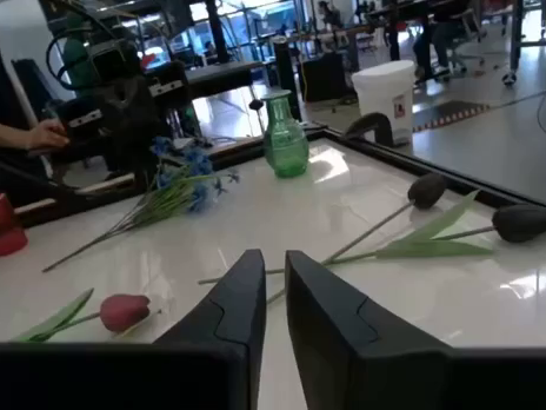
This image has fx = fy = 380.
If the red tulip @ (125, 310) is handed over to where the dark bud @ (523, 220) sits, which way does it travel in the image, right or left?
right
If the gripper were lined up over the dark bud @ (523, 220) but meant to reach the red tulip @ (125, 310), which way should it shift in the image, right or left?
left
Suppose the gripper picks items starting from the bottom of the frame and working up. Which of the leaf @ (62, 317) or the dark bud @ (523, 220) does it pick second?
the dark bud
